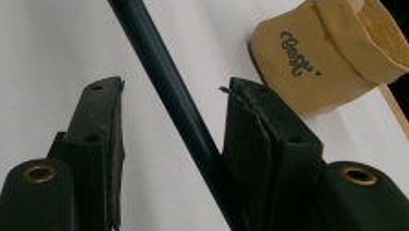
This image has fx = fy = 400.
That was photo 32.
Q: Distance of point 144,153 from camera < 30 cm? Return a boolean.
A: true
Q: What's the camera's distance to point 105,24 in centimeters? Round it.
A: around 22 cm
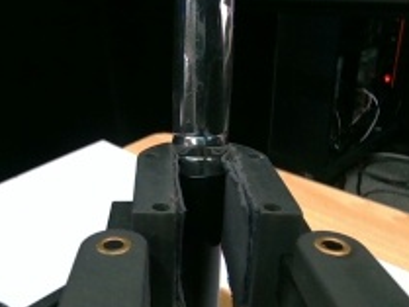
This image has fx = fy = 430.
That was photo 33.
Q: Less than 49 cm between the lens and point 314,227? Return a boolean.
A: true
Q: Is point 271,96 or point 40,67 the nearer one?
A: point 40,67
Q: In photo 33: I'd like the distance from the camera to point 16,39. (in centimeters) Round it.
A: around 74 cm
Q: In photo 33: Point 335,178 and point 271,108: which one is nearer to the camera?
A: point 271,108
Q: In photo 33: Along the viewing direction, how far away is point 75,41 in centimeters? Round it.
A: around 83 cm
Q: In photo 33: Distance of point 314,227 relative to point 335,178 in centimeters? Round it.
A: around 139 cm
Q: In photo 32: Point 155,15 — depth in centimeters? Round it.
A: around 25 cm
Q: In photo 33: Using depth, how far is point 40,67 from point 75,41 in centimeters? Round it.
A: around 9 cm
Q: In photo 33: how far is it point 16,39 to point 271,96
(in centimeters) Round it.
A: around 88 cm
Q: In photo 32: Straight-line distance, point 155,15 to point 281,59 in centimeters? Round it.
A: around 9 cm
